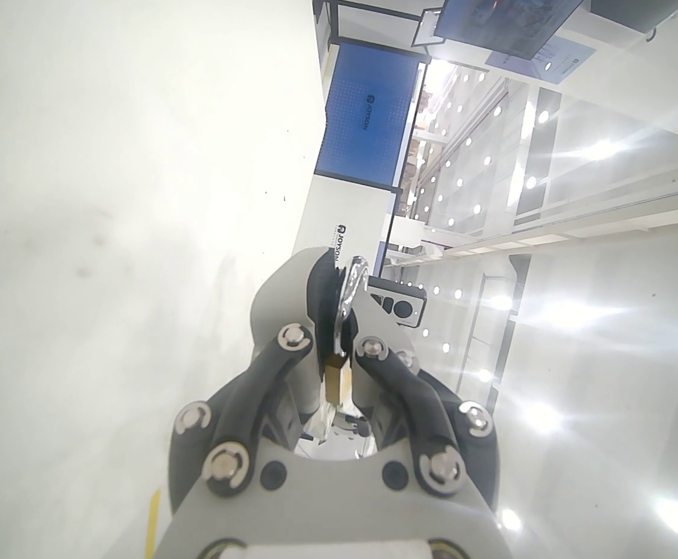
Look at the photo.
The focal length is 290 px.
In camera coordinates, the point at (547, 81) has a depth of 3.0 m.
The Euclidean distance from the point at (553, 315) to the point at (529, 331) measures 0.5 m.
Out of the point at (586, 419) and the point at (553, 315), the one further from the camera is the point at (553, 315).
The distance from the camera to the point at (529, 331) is 5.1 m.
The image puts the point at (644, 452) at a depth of 3.2 m.
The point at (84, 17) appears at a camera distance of 0.1 m.
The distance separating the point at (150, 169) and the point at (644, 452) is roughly 5.4 m.
